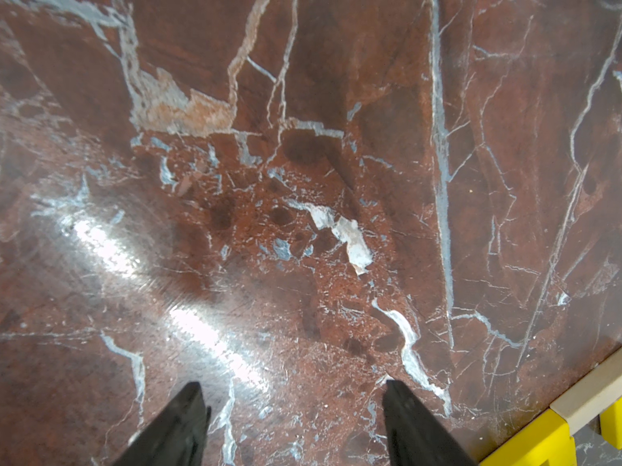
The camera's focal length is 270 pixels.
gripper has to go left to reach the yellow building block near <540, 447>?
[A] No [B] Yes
[A]
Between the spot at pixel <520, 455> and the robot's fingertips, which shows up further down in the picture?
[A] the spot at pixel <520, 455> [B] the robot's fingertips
[A]
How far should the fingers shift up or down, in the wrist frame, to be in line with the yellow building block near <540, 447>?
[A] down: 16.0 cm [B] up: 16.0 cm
[A]
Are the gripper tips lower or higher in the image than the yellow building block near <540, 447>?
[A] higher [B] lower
[A]
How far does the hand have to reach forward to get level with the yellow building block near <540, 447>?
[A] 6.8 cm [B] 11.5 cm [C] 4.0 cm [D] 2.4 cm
[A]
